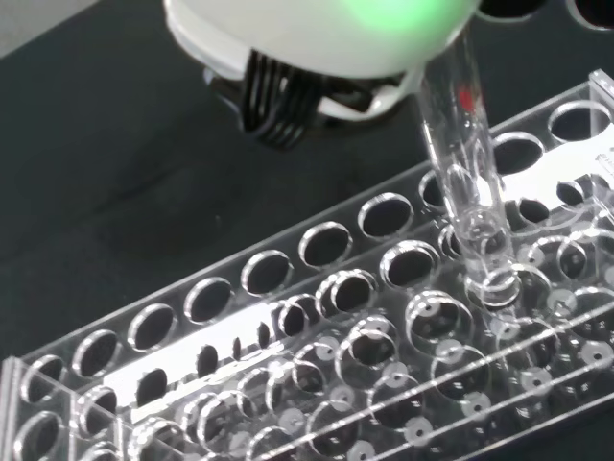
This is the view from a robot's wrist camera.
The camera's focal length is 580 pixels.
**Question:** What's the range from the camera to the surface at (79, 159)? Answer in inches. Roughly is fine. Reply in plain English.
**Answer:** 18 in, roughly.

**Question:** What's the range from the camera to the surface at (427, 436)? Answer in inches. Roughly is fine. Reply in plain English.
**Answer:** 8 in, roughly.

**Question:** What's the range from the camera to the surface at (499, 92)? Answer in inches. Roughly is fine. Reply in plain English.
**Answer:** 13 in, roughly.

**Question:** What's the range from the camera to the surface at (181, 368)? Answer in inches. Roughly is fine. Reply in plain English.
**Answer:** 8 in, roughly.

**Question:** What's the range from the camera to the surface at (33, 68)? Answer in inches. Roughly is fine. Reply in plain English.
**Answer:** 23 in, roughly.

